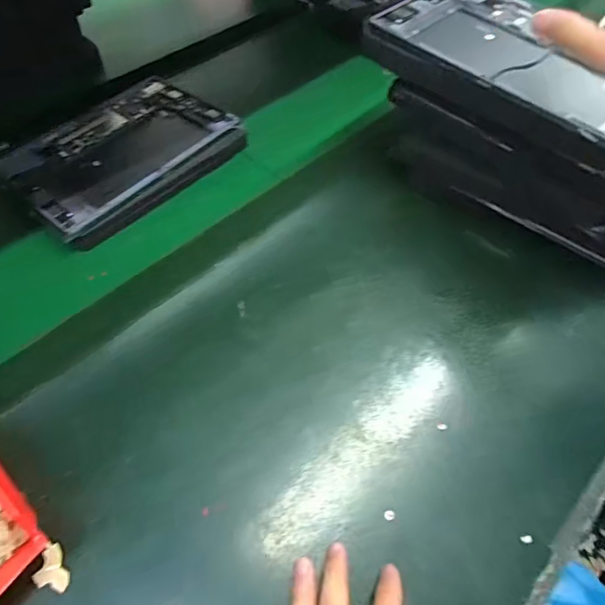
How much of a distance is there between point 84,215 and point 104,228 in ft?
0.08

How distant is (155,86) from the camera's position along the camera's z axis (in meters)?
0.59

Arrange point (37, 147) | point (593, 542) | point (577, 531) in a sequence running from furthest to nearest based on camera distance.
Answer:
point (593, 542)
point (37, 147)
point (577, 531)

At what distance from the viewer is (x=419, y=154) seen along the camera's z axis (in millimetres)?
508

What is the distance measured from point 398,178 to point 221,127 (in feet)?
0.72

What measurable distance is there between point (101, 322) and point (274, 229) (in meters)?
0.20

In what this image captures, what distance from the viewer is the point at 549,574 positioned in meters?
0.34

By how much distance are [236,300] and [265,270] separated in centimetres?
4.4

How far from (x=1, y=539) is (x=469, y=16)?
60.2 cm

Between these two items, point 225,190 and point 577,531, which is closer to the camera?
point 577,531

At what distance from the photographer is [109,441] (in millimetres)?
376

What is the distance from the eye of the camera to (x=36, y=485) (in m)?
0.34

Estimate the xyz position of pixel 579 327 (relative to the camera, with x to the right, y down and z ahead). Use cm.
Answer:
(24.0, 1.9, 44.3)

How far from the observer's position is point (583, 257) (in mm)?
462

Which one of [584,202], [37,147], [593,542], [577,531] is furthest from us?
[593,542]

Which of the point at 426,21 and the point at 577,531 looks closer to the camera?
the point at 577,531

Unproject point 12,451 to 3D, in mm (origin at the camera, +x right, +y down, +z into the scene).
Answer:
(-227, 115, 348)

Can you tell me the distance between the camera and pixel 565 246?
468 mm

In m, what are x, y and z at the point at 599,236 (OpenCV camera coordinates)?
(0.263, -0.062, 0.446)

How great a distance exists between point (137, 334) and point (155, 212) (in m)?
0.16

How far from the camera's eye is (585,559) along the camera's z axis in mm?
878

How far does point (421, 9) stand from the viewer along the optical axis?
1.526 feet
